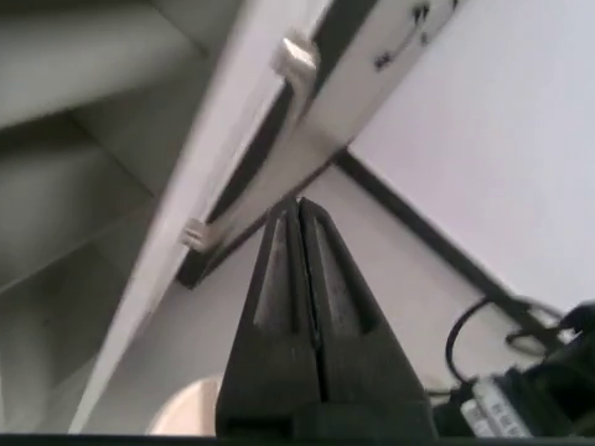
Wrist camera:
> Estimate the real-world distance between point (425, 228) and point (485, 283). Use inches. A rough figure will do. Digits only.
7
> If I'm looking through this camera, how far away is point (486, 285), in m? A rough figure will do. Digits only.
0.99
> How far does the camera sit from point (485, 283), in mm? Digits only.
988
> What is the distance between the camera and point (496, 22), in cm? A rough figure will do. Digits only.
77
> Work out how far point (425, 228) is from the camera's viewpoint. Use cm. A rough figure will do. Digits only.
100
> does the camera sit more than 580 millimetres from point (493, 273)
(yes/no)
yes
